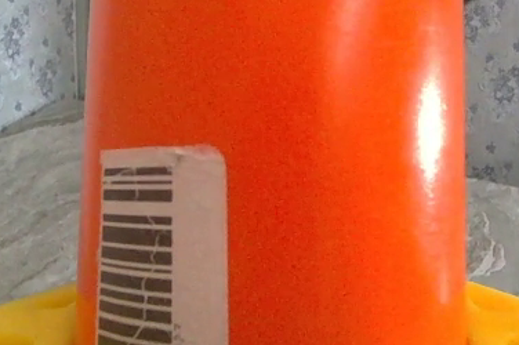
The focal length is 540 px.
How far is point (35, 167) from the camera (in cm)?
54.2
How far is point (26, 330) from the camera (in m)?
0.068
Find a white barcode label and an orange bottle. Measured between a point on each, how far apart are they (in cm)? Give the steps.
White barcode label: pixel (162, 342), depth ≈ 5.5 cm
Orange bottle: pixel (272, 262), depth ≈ 5.3 cm
Gap in the image plane ≈ 1.4 cm
Depth gap = 5.5 - 5.3 = 0.2 cm
Straight-line distance = √(gap in the image plane² + depth gap²) = √(1.4² + 0.2²) = 1.4 cm
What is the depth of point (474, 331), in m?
0.069
